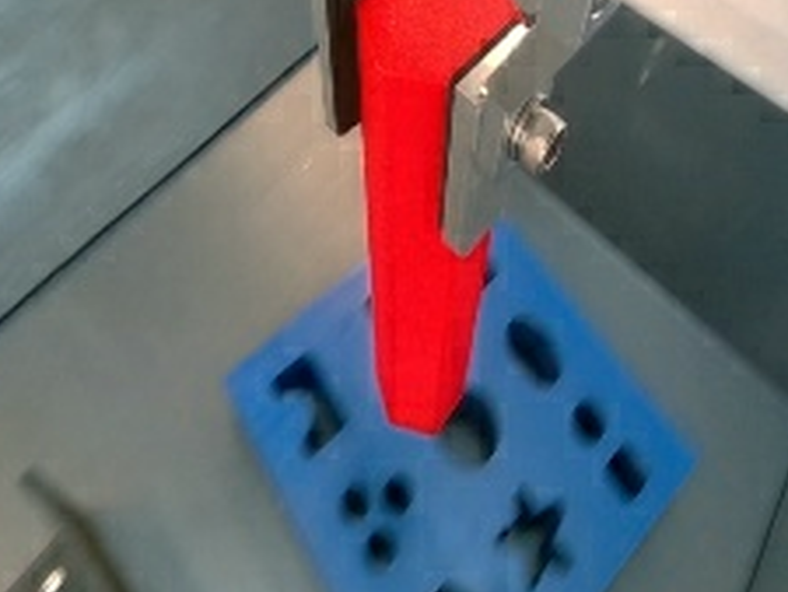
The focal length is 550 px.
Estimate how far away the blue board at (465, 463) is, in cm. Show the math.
Real span ≈ 22.8 cm
Edges: (323, 580), (608, 347)
Apparent span = √((608 − 323)² + (580 − 347)²) = 368 px
Distance = focal length × real span ÷ apparent span = 550 × 22.8 ÷ 368 = 34.1 cm
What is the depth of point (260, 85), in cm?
55.2
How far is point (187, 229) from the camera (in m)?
0.487
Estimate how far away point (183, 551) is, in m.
0.377
